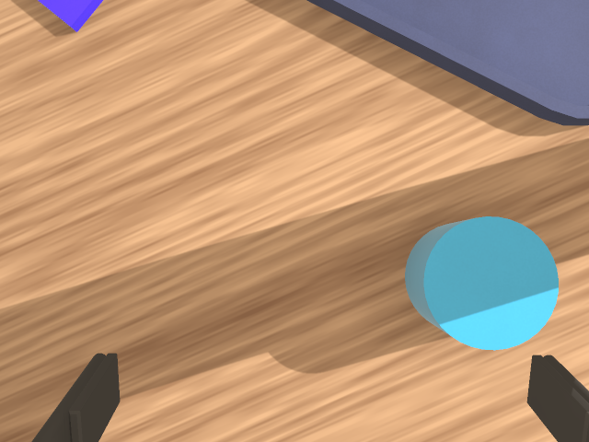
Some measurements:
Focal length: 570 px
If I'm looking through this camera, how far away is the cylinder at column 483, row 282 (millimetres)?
Its depth is about 199 millimetres.

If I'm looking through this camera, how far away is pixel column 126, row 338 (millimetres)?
Its depth is about 249 millimetres.

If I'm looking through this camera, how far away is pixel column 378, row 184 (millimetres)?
Its depth is about 247 millimetres.

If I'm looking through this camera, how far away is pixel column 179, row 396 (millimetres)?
Its depth is about 246 millimetres.

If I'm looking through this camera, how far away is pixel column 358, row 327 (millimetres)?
Its depth is about 244 millimetres.

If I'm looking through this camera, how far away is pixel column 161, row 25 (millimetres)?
Its depth is about 255 millimetres.

